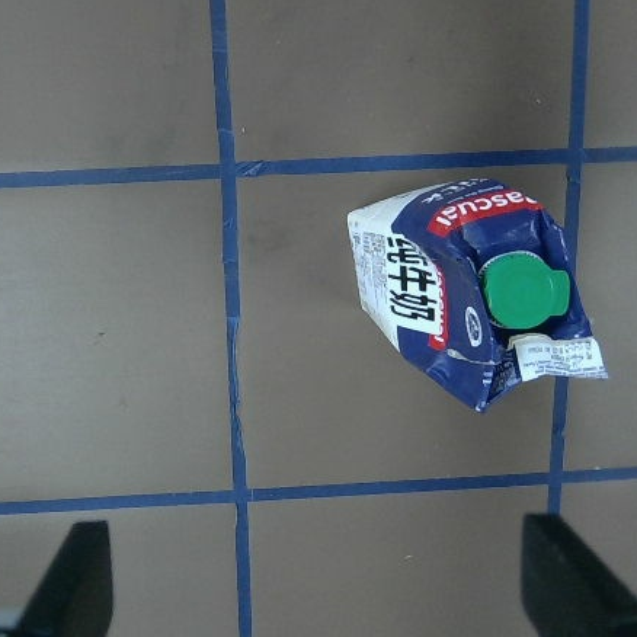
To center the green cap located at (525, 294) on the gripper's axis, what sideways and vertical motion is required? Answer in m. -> right by 0.097; up by 0.041
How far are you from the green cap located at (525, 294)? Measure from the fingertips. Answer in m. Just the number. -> 0.163
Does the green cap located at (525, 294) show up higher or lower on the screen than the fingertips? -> higher
